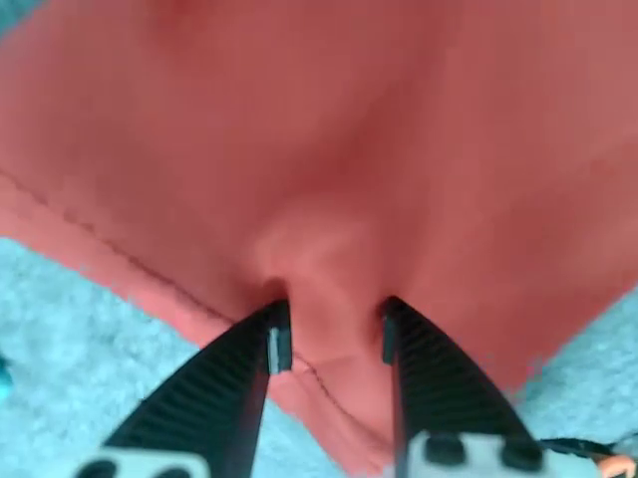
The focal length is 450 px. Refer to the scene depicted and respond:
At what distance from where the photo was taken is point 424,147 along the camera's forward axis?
0.114 metres

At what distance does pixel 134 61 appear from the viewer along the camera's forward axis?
87 millimetres

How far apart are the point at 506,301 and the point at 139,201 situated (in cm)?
11.7

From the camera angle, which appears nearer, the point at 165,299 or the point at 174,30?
the point at 174,30

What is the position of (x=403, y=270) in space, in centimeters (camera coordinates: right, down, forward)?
(2.7, 1.0, 13.0)

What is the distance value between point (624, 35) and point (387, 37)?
56 millimetres

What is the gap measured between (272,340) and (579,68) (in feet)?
0.326

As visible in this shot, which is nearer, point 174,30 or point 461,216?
point 174,30

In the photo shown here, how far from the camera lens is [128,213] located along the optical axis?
0.106m

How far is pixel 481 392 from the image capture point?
0.091 m

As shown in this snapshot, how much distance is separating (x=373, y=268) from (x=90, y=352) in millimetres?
86

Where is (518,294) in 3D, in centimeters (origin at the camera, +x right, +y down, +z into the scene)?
(6.9, 2.0, 15.0)

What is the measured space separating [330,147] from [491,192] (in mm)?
48

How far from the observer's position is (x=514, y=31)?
0.330ft

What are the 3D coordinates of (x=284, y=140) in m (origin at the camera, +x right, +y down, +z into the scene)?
(-0.006, -0.022, 0.106)

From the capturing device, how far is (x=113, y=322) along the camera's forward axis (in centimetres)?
12.7

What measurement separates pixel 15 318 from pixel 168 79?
0.078 m

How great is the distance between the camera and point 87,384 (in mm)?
143

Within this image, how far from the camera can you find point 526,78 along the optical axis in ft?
0.355

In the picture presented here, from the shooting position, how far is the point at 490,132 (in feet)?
0.380

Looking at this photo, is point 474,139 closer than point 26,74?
No
